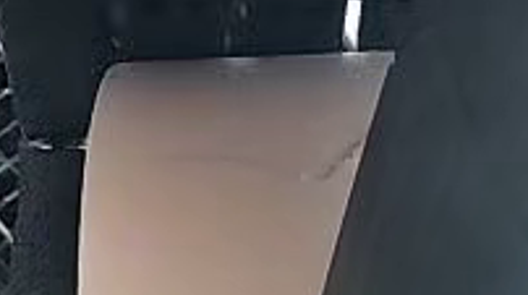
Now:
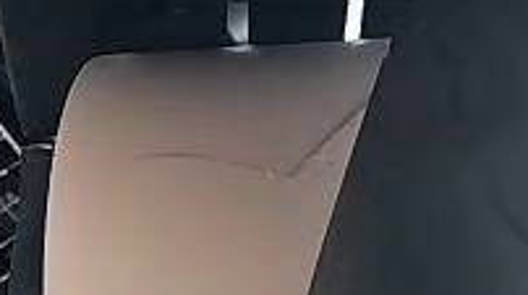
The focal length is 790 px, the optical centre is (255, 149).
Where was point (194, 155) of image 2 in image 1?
moved
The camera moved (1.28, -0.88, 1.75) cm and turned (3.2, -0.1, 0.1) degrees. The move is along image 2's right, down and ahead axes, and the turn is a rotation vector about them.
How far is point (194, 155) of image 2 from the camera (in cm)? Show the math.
In image 1: it moved, so can't triangulate
Estimated depth ≈ 9.7 cm
